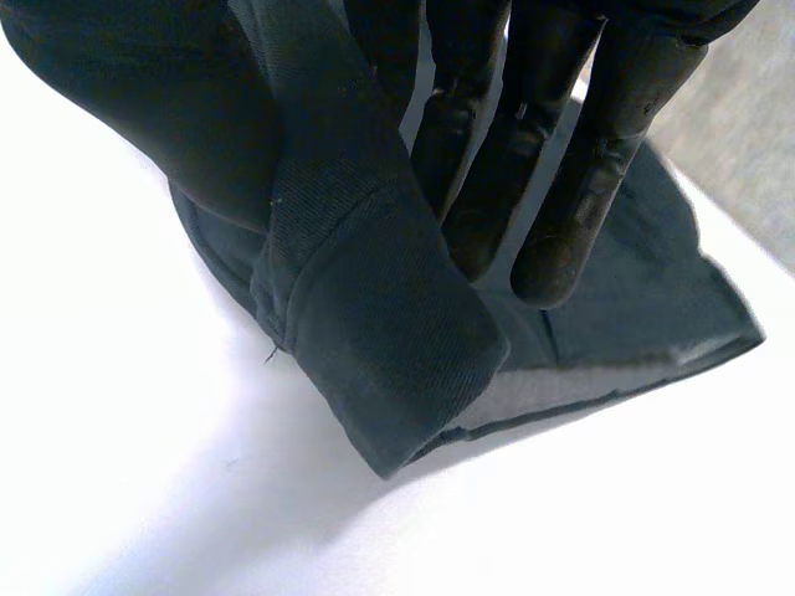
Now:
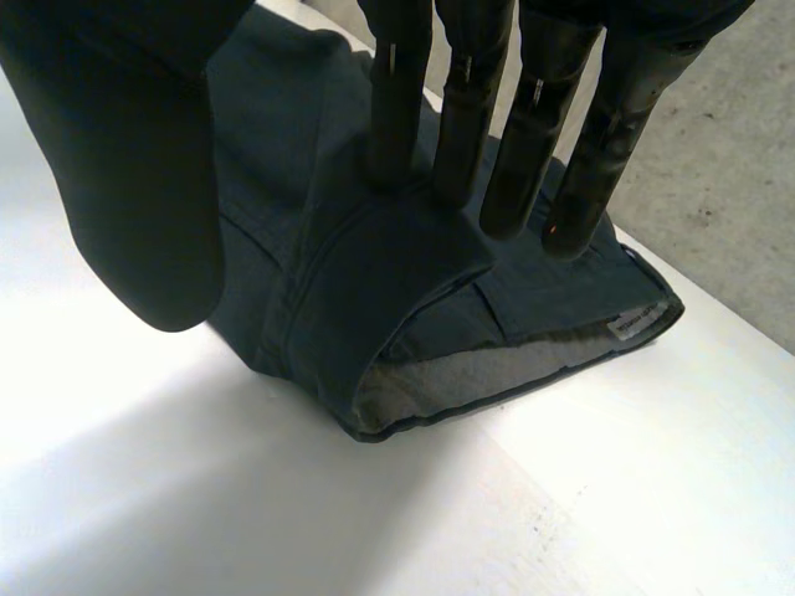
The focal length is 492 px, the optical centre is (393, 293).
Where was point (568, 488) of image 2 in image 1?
[561, 576]
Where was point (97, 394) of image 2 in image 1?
[47, 450]
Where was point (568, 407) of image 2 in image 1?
[587, 466]
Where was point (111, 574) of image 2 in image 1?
out of view
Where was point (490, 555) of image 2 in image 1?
out of view
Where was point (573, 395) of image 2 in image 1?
[597, 449]
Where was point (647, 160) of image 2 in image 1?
[767, 130]
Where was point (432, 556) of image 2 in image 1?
out of view
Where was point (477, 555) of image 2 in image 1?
out of view
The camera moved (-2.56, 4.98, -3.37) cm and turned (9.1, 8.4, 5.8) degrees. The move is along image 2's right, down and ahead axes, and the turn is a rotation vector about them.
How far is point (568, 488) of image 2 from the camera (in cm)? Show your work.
Match in image 1: (561, 576)
Lens distortion: small
Corrected for the turn = (561, 576) rotated by (-9.1, -8.4, -5.8) degrees = (530, 658)
Parallax in y = 658 - 488 = 170 px
Pixels from centre = 658 - 293 = 365 px
Depth = (focal length * move down - pixels from centre * move ahead) / parallax = (492 * 4.98 - 365 * (-3.37)) / 170 = (2450.16 - (-1230.05)) / 170 = 3680.21 / 170 = 21.6 cm
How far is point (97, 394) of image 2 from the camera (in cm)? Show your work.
Match in image 1: (47, 450)
Lens distortion: small
Corrected for the turn = (47, 450) rotated by (-9.1, -8.4, -5.8) degrees = (-83, 617)
Parallax in y = 617 - 394 = 223 px
Pixels from centre = 617 - 293 = 324 px
Depth = (focal length * move down - pixels from centre * move ahead) / parallax = (492 * 4.98 - 324 * (-3.37)) / 223 = (2450.16 - (-1091.88)) / 223 = 3542.04 / 223 = 15.9 cm
